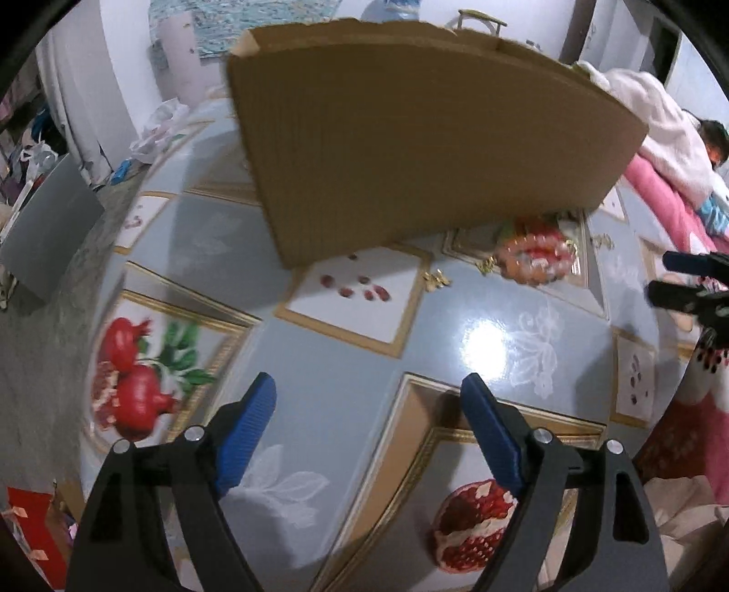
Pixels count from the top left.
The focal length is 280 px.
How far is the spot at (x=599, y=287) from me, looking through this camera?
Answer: Roughly 15.6 centimetres from the viewpoint.
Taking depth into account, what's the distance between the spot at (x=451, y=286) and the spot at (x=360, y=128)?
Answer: It comes to 9.6 centimetres.
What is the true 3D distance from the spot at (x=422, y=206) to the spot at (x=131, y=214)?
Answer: Best guess: 24.8 centimetres.
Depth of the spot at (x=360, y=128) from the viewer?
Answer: It's about 8.8 centimetres away.
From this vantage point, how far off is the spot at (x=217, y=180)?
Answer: 19.2 centimetres from the camera.
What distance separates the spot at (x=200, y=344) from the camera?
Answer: Close to 13.0 centimetres.
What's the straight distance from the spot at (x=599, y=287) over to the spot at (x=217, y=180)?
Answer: They're about 31.4 centimetres apart.
